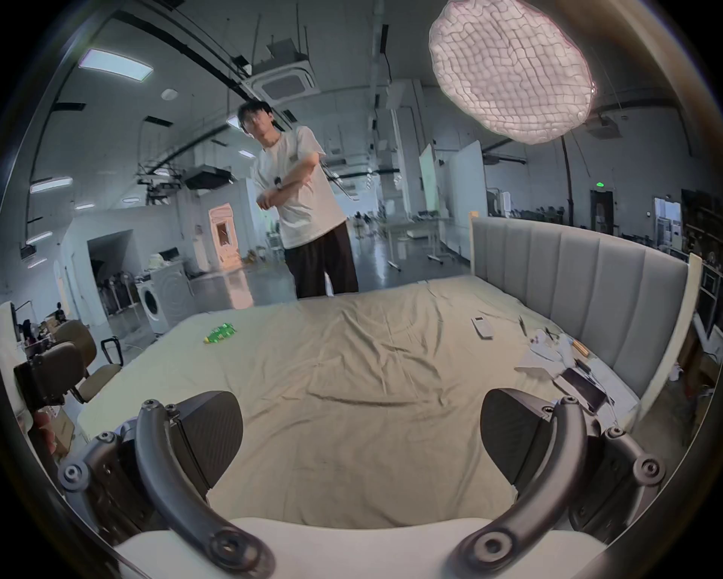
Prompt: distance camera the surface at (439, 210)
Response: Approx. 3.55 metres

Prompt: camera to the surface at (366, 252) distance pls
Response: Approx. 5.02 metres

Prompt: From the viewpoint of this shot, is the surface at (498, 124) under 0.3 metres away? (Y/N)
Response: N

Prompt: is the surface at (337, 110) more distant from the lens than the surface at (391, 341)
(Y/N)
Response: Y

Prompt: The surface at (469, 178) closer than the surface at (536, 224)? (Y/N)
Response: N

